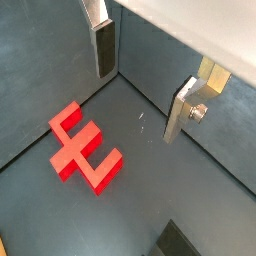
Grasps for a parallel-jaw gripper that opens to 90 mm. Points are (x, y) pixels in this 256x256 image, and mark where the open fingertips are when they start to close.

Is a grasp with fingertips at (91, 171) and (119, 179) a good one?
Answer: No

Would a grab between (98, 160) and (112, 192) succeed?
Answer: Yes

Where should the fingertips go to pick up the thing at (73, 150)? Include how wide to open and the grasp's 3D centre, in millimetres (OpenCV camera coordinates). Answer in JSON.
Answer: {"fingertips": [[72, 186], [96, 155]], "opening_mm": 63, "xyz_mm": [-78, 60, 303]}

